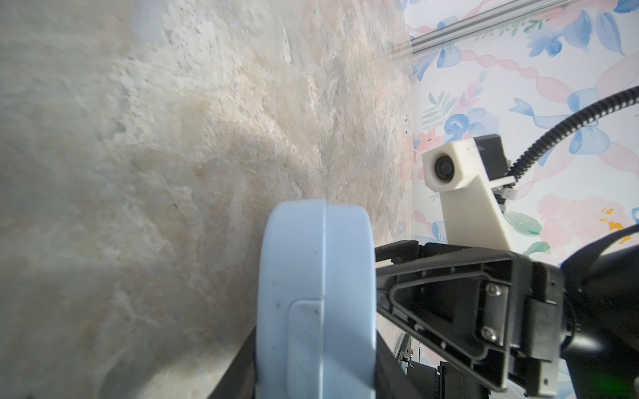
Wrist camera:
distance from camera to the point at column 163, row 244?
Around 8.7 centimetres
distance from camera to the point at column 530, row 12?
Around 56.9 centimetres
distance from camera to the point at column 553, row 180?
Around 55.0 centimetres
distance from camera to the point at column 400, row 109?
Around 50.0 centimetres
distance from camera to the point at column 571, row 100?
Around 54.0 centimetres
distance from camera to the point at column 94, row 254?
Around 7.0 centimetres
